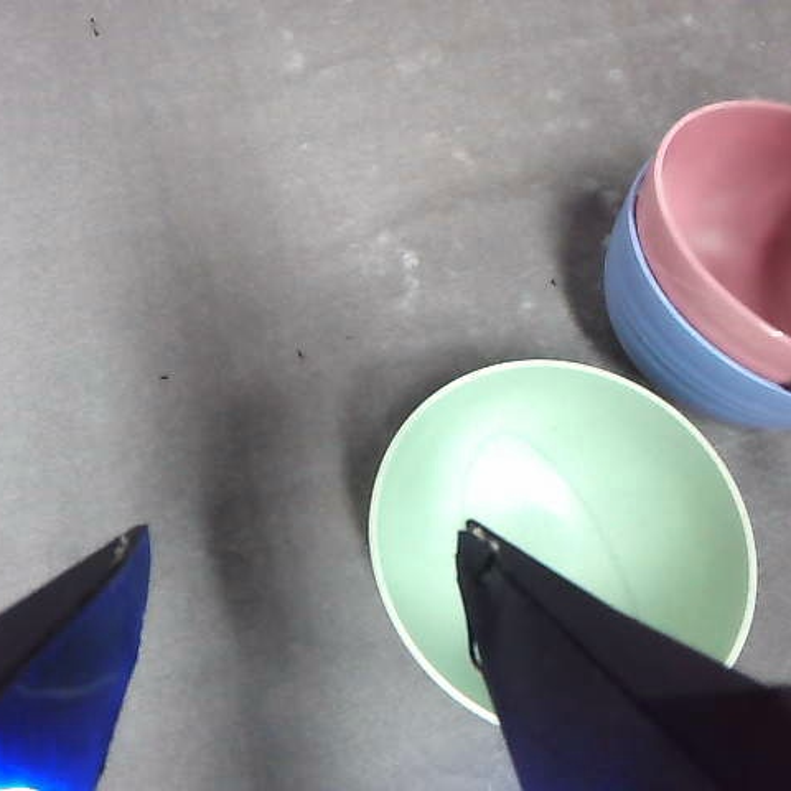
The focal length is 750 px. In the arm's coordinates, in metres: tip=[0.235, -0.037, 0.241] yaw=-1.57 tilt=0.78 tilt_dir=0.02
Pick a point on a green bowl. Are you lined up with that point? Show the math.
Green bowl: pixel (559, 454)
Where the gripper would land if lowered vertically: (319, 663)
Offset right in the picture ≈ 0.115 m
Offset up in the picture ≈ 0.091 m
Picture right, in the arm's axes = (cos(yaw), sin(yaw)) = (cos(-1.57), sin(-1.57)) = (0.001, -1.000)
Picture up, in the arm's axes = (-sin(yaw), cos(yaw)) = (1.000, 0.001)
Move = offset right × picture right + offset up × picture up = 0.115 × (0.001, -1.000) + 0.091 × (1.000, 0.001) = (0.091, -0.115) m
Goal = tip + move = (0.235, -0.037) + (0.091, -0.115) = (0.326, -0.152) m
Length of the move = √(0.091² + (-0.115)²) = 0.147 m
Lined up (within 0.02 m)? 0.147 ≥ 0.02, so no
